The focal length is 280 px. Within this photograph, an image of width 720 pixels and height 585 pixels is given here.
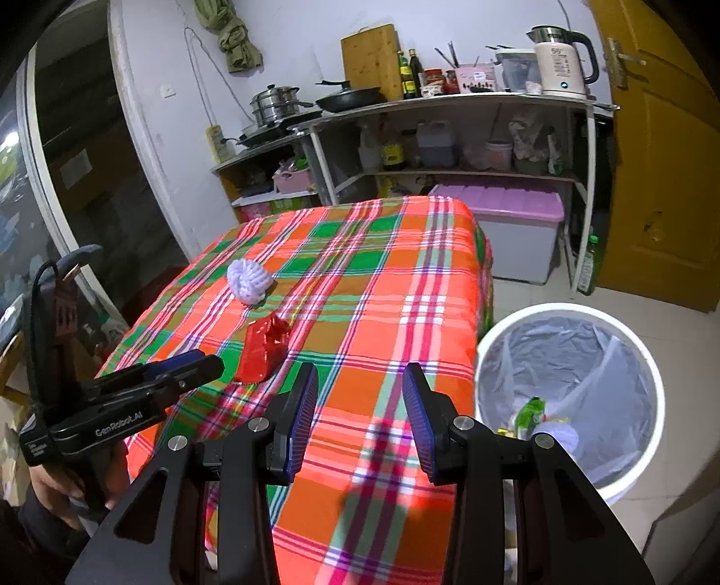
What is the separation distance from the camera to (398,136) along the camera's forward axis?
3.603ft

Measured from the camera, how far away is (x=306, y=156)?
1.016 m

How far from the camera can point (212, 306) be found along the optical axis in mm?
390

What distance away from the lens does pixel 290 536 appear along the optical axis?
0.441 feet

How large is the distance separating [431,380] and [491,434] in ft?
0.478

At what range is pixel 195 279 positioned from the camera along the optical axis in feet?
1.658

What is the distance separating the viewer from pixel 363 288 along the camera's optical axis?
330 mm

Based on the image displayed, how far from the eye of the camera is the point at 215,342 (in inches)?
12.69

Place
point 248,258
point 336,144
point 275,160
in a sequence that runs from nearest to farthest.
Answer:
point 248,258
point 336,144
point 275,160

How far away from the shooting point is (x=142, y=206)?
1726 mm

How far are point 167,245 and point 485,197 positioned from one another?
2.472 metres

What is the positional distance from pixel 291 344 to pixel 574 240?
1241mm

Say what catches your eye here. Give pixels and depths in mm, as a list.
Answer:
- worktop [405, 324]: 266 mm

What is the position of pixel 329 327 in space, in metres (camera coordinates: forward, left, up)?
(0.292, 0.030, -0.026)

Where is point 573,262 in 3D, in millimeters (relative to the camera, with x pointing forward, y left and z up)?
(889, -896, 168)

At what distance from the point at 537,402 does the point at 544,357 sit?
0.212 ft

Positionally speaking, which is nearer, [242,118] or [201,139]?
[201,139]

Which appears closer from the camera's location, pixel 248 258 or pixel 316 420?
pixel 316 420
